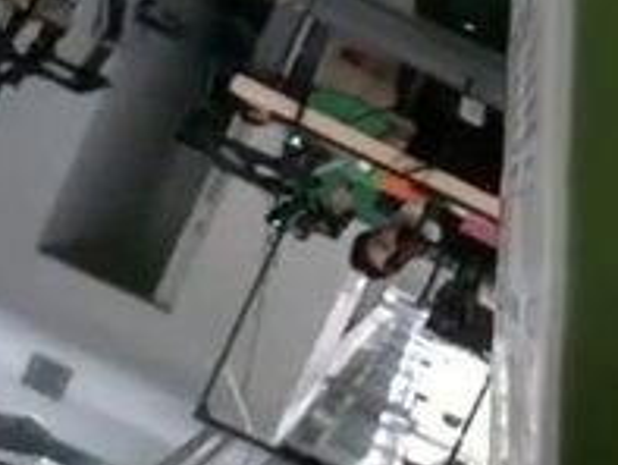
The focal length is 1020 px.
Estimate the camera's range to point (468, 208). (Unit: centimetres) 288.7 centimetres.
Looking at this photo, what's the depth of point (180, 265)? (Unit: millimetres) 3901 millimetres.
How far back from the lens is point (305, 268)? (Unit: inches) 143.1 inches.
